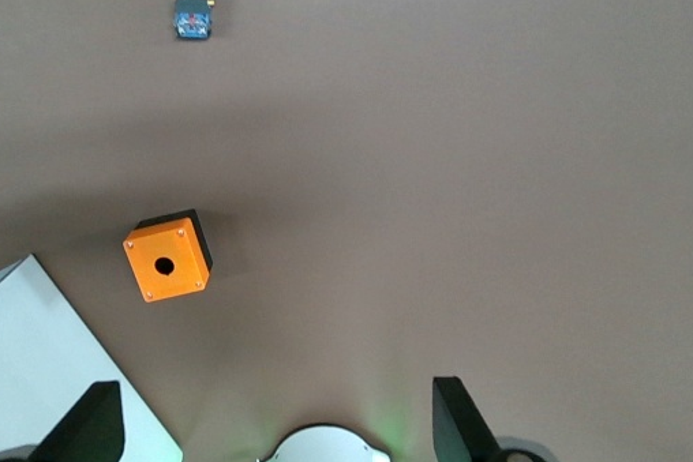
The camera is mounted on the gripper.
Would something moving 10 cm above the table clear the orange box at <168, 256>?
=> yes
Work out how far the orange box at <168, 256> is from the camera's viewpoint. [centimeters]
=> 58.3 cm
